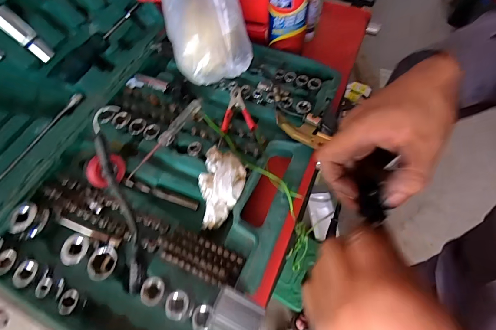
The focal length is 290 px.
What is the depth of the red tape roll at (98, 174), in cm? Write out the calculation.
Edge pixels: (85, 171), (126, 171)
Physical size ≈ 5.2 cm
Size in pixels = 126 - 85 = 41 px
Depth = focal length × physical size / size in pixels = 290 × 5.2 / 41 = 36.8 cm
